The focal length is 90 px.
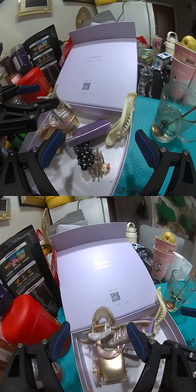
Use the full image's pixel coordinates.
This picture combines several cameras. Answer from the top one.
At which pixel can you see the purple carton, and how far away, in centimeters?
[89, 132], 15.6 centimeters

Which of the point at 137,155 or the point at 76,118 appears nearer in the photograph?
the point at 137,155

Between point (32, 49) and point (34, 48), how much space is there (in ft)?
0.034

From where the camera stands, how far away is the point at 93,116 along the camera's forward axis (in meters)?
0.212

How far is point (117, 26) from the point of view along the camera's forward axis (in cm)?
20.7

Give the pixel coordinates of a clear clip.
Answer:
[101, 167]

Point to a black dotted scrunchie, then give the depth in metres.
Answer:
[85,156], 0.117 metres

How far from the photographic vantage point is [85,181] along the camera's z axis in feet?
0.416

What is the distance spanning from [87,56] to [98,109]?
0.514ft

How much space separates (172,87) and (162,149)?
0.118 metres

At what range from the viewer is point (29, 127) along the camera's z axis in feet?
0.265

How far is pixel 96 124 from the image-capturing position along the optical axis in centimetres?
17.6

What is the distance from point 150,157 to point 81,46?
0.334 metres

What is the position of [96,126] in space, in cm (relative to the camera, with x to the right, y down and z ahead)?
(-0.3, 5.3, 17.0)

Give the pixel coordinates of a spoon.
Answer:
(193,107)

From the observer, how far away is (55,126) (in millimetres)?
175

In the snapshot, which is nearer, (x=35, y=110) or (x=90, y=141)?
(x=35, y=110)

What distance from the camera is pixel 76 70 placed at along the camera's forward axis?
0.794ft

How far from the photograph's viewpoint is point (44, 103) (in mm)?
121

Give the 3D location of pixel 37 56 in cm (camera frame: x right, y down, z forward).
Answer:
(-21.9, -15.3, 25.9)

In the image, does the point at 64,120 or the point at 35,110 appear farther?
the point at 64,120
